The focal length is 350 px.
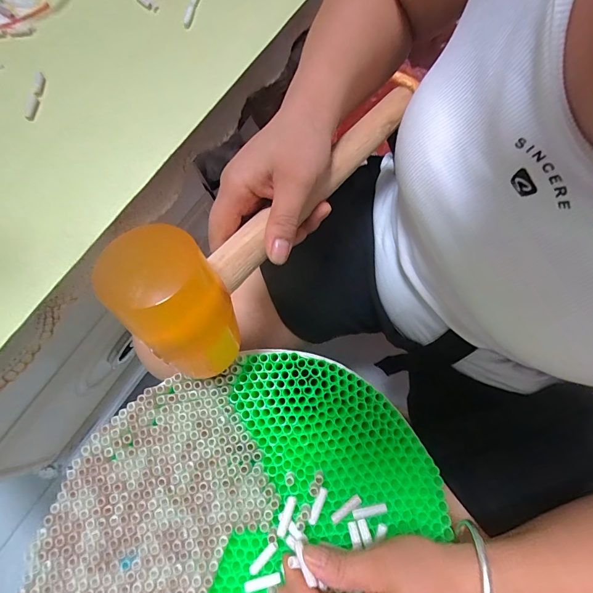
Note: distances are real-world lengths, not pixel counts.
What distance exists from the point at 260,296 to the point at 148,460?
0.180 meters

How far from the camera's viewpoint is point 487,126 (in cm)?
22.2

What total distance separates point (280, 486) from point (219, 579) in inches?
3.24

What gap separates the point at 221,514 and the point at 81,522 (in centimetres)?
11.3

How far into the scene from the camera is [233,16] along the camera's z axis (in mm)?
547

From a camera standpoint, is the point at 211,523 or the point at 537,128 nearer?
the point at 537,128

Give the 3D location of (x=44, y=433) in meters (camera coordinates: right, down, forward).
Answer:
(-0.415, 0.224, 0.572)

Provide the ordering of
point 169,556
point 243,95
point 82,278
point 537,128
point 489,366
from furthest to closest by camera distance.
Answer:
point 243,95, point 82,278, point 489,366, point 169,556, point 537,128

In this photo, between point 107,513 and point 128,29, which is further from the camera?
point 128,29

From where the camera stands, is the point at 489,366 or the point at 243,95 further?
the point at 243,95

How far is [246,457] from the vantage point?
0.943 ft

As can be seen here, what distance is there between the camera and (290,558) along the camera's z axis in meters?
0.251

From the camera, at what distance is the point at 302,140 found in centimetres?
24.1

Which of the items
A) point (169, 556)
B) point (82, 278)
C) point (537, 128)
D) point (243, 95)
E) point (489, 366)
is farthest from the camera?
point (243, 95)

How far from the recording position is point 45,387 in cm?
52.2

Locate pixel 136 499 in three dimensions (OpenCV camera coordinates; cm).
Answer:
(-13.0, 16.5, 28.2)

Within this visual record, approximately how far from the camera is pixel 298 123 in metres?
0.244

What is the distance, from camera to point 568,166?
19.2cm

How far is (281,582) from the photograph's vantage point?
268 millimetres

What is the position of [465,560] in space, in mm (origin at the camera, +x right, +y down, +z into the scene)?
(111, 174, 230)

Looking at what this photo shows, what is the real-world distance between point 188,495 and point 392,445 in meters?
0.173

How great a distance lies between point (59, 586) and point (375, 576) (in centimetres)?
24.0

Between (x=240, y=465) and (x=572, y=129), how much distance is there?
316 millimetres
